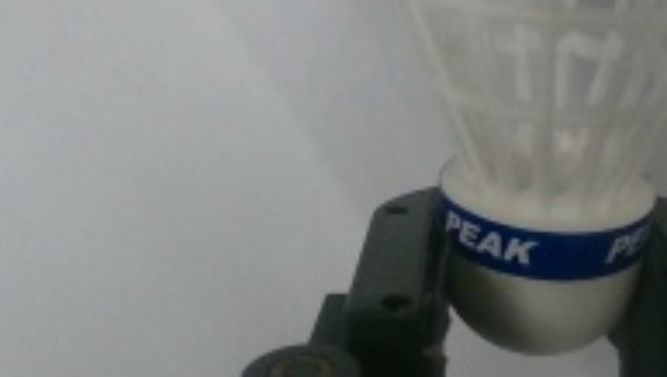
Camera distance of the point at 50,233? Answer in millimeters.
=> Roughly 167 millimeters.
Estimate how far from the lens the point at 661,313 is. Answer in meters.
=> Roughly 0.078 meters.
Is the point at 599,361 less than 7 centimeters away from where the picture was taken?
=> Nope.
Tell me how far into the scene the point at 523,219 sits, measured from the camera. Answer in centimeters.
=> Roughly 6.6 centimeters.
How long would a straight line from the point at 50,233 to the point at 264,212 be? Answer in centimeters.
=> Roughly 4.5 centimeters.
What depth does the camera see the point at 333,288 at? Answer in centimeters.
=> Roughly 15.9 centimeters.
